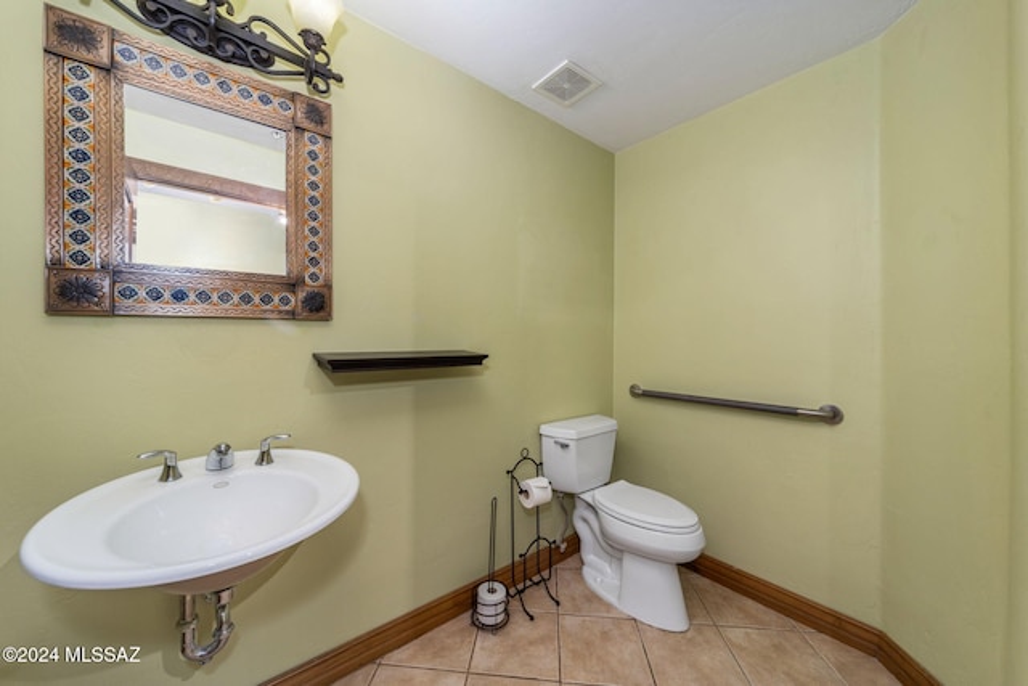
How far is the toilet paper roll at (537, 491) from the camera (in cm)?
165.0
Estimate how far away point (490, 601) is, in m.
1.479
